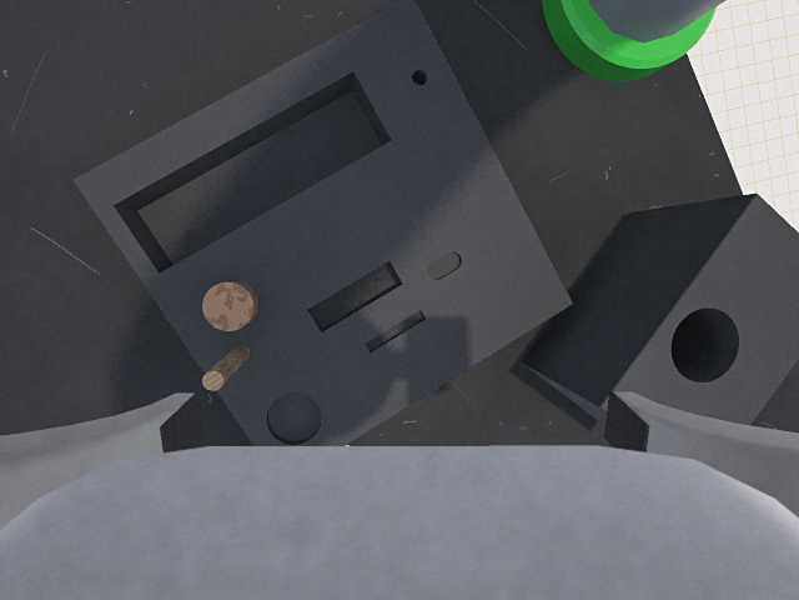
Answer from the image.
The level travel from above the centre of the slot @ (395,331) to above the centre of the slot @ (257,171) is 4 inches.
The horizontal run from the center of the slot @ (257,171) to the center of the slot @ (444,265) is 4 inches.
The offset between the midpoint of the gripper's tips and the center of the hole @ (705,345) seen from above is 5 inches.
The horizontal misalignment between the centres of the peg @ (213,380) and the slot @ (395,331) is 3 inches.
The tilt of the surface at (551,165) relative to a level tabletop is 0 deg.
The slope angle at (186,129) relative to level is 0 deg.
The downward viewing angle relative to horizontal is 81 deg.
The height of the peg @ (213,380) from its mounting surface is 2 inches.
